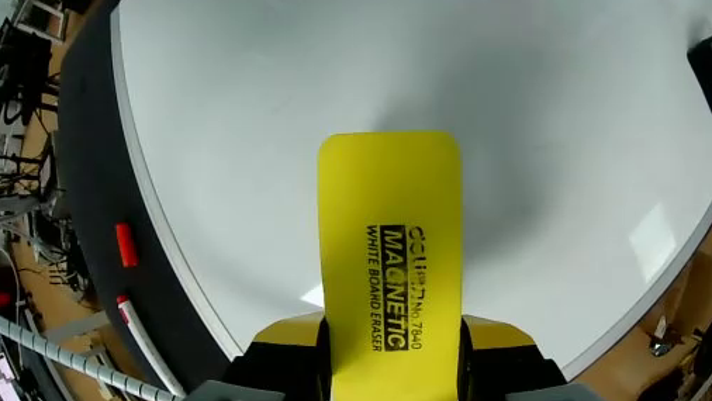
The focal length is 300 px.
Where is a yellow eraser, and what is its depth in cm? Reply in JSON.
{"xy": [389, 186], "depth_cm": 8.9}
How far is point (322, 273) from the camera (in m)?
0.088
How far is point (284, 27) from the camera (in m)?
0.175
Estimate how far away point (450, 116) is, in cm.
16.8
